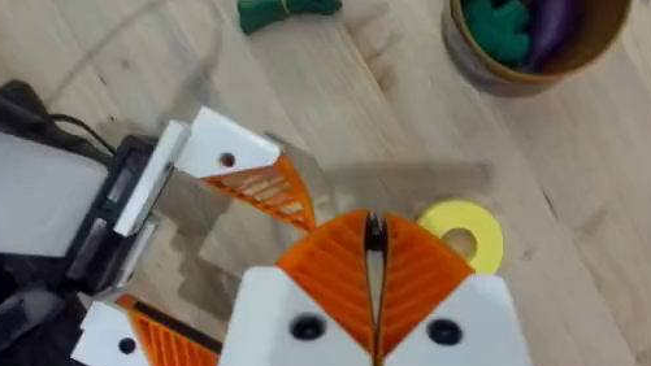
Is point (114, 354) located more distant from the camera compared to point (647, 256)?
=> Nope
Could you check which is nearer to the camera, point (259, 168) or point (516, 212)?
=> Between point (259, 168) and point (516, 212), the lens is nearest to point (259, 168).
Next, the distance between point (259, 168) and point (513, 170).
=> Point (259, 168) and point (513, 170) are 284 millimetres apart.
